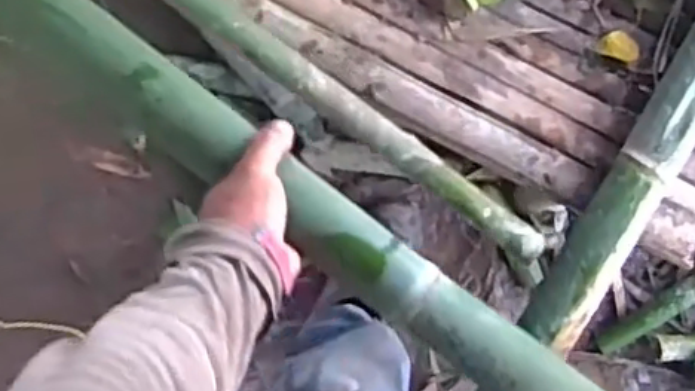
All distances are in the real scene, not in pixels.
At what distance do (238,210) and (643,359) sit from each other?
3.090ft

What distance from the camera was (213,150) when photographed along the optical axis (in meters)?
0.72

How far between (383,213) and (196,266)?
84.3 cm

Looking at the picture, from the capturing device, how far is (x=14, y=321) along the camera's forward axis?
4.720 feet

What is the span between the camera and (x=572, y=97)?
0.87 meters

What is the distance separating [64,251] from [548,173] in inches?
35.14

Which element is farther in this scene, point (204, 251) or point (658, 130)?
point (658, 130)

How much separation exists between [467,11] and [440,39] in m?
0.04

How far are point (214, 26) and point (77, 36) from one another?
17.1 cm

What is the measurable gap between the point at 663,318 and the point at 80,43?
1.00 meters

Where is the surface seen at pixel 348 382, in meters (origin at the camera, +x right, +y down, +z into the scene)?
(0.004, 0.171, 0.805)

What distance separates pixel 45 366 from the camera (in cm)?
46.0

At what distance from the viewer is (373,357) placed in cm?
92.2

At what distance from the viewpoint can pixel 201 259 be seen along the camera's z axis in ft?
1.98

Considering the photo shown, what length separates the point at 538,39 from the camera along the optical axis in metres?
0.88

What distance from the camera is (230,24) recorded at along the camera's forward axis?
0.87 meters

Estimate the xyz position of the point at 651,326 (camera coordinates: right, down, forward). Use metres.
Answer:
(0.498, 0.216, 1.350)

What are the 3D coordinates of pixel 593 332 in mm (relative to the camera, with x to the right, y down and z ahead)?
(407, 228, 1383)

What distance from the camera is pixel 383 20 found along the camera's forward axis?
892mm
